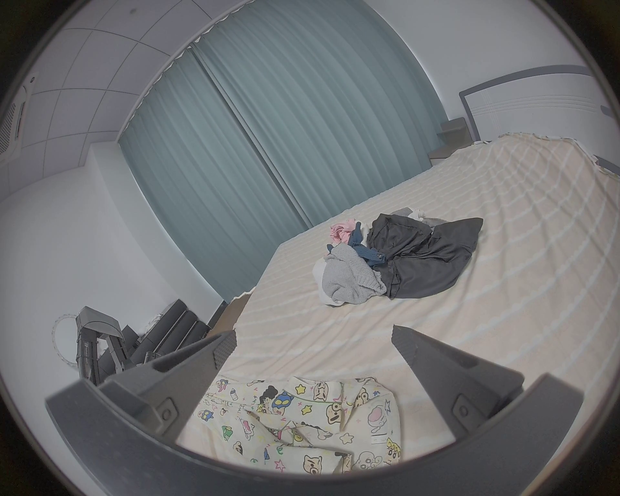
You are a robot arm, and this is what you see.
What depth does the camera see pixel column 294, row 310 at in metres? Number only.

0.59

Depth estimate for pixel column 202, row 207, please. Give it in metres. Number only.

1.62

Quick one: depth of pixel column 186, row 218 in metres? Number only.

1.68

